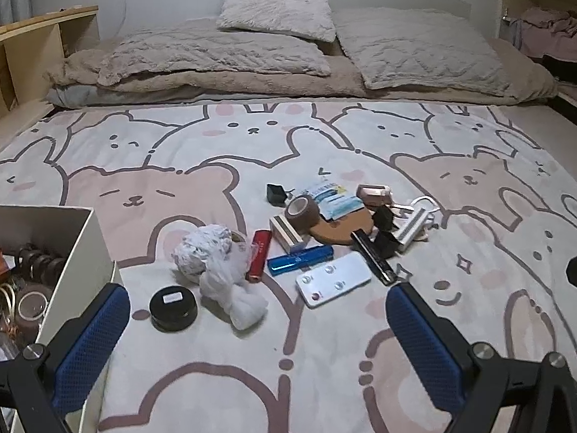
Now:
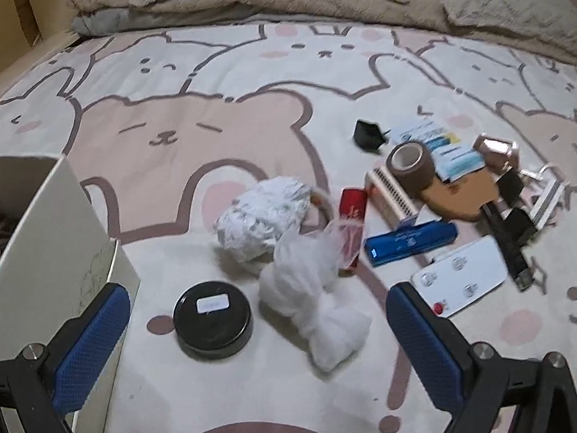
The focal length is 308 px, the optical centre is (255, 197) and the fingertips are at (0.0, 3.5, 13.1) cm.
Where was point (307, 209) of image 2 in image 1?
[230, 244]
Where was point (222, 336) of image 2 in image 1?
[179, 317]
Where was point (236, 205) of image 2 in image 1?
[184, 240]
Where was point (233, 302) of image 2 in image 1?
[184, 296]
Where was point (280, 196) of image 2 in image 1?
[211, 235]
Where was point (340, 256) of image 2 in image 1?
[248, 267]
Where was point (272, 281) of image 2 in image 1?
[205, 279]
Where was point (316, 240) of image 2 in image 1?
[230, 257]
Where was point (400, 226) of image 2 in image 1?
[293, 250]
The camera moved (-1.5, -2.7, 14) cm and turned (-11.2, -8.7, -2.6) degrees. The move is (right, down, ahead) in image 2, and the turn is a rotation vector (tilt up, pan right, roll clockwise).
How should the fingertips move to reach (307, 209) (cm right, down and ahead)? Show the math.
Same point in image 1: (230, 244)
Lens distortion: small
Corrected for the turn = (230, 244) rotated by (11.2, 8.7, 2.6) degrees = (276, 183)
Disparity in x = 276 - 307 = -31 px
Pixels from centre = 276 - 255 = 21 px
Depth = (focal length * move right - pixels from centre * move ahead) / disparity = (308 * (-1.5) - 21 * 14) / (-31) = (-462 - 294) / (-31) = -756 / (-31) = 24.4 cm
Right of the camera = (x - centre x) * depth / focal length = (307 - 255) * 24.4 / 308 = 4.1 cm
Down from the camera = (y - centre y) * depth / focal length = (209 - 197) * 24.4 / 308 = 1.0 cm
Offset = (right, down, depth) - fingertips = (4.1, 1.0, 24.4) - (0.0, 3.5, 13.1) = (4.1, -2.5, 11.3) cm
If I closed now, would that point be between the fingertips? no
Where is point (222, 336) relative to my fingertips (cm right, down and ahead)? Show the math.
Same point in image 1: (179, 317)
Lens distortion: small
Corrected for the turn = (179, 317) rotated by (11.2, 8.7, 2.6) degrees = (226, 247)
Disparity in y = 247 - 336 = -89 px
Pixels from centre = 247 - 197 = 50 px
Depth = (focal length * move down - pixels from centre * move ahead) / disparity = (308 * (-2.7) - 50 * 14) / (-89) = (-831.6 - 700) / (-89) = -1531.6 / (-89) = 17.2 cm
Right of the camera: about -2.0 cm
Down from the camera: about 8.4 cm
Offset = (right, down, depth) - fingertips = (-2.0, 8.4, 17.2) - (0.0, 3.5, 13.1) = (-2.0, 4.9, 4.1) cm
If I closed now, would that point be between the fingertips? no
